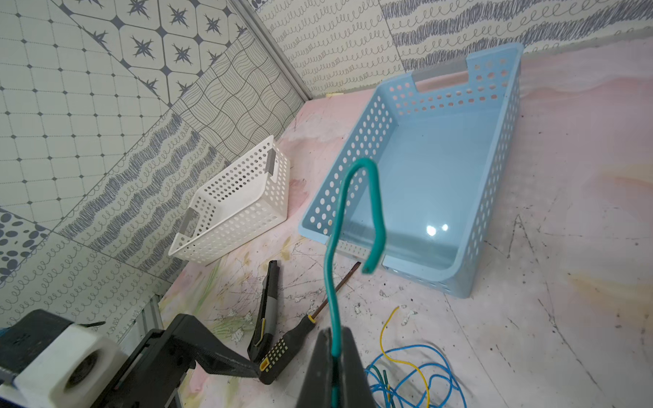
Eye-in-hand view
Please tell me the depth of the point at (443, 371) as seen from the camera. (in metres) Leave out the unit.
=> 0.229
how far the point at (190, 293) from the point at (496, 293)
(in metres) Leave out the unit.
=> 0.600
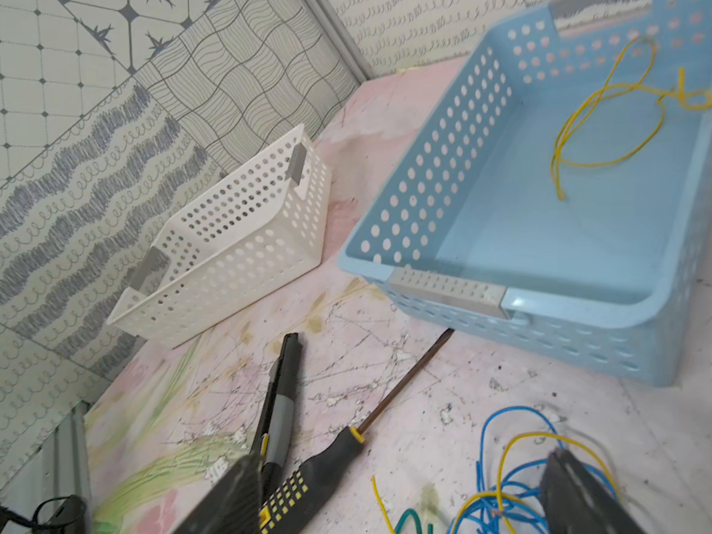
Please tell me the depth of the point at (161, 336) as seen from the camera. (in metres) Leave out the unit.
=> 0.563
how far the point at (344, 249) from the point at (401, 263)
(in metres) Leave out the unit.
=> 0.059
